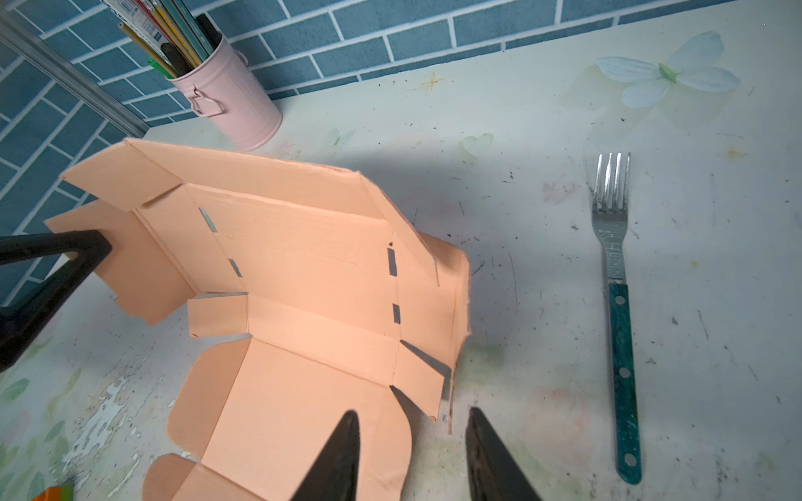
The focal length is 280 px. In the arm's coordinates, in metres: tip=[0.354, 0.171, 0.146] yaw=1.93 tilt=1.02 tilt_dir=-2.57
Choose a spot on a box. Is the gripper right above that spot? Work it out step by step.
Box: pixel (304, 268)
Spot straight below the gripper: (464, 429)
Offset right in the image ≈ -0.092 m
Offset up in the image ≈ 0.094 m
Image right, in the arm's axes = (cos(yaw), sin(yaw)) = (cos(1.93), sin(1.93)) = (-0.352, 0.936)
Image up, in the arm's axes = (-sin(yaw), cos(yaw)) = (-0.936, -0.352)
Move = offset right × image right + offset up × image up = -0.092 × (-0.352, 0.936) + 0.094 × (-0.936, -0.352) = (-0.056, -0.119) m
Goal = tip + move = (0.354, 0.171) + (-0.056, -0.119) = (0.298, 0.052) m
Length of the move = √((-0.056)² + (-0.119)²) = 0.132 m
Lined up (within 0.02 m)? 0.132 ≥ 0.02, so no
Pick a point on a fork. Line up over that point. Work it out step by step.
Fork: pixel (613, 234)
Spot straight below the gripper: (464, 429)
Offset right in the image ≈ 0.135 m
Offset up in the image ≈ 0.130 m
Image right, in the arm's axes = (cos(yaw), sin(yaw)) = (cos(1.93), sin(1.93)) = (-0.352, 0.936)
Image up, in the arm's axes = (-sin(yaw), cos(yaw)) = (-0.936, -0.352)
Move = offset right × image right + offset up × image up = 0.135 × (-0.352, 0.936) + 0.130 × (-0.936, -0.352) = (-0.169, 0.081) m
Goal = tip + move = (0.354, 0.171) + (-0.169, 0.081) = (0.185, 0.252) m
Length of the move = √((-0.169)² + 0.081²) = 0.187 m
Lined up to begin with (within 0.02 m)? 0.187 ≥ 0.02, so no
